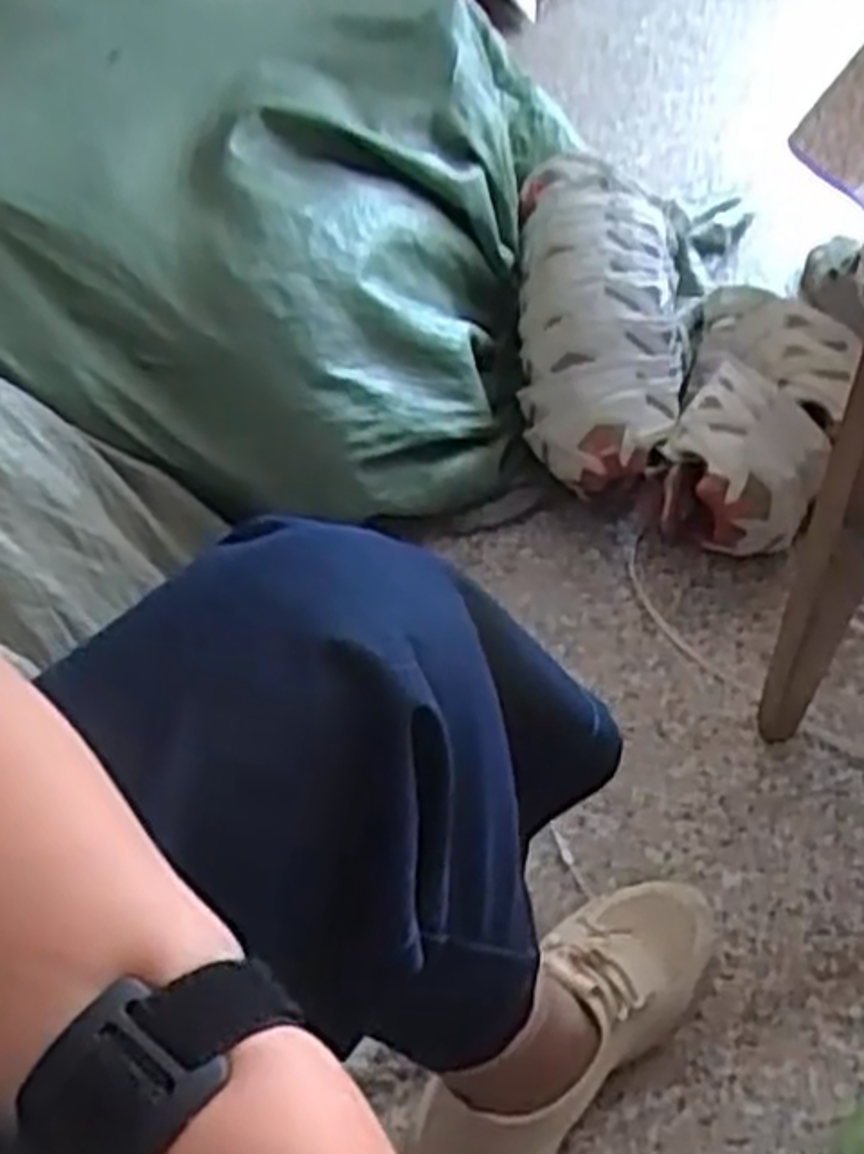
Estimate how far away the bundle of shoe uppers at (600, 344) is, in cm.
123.1
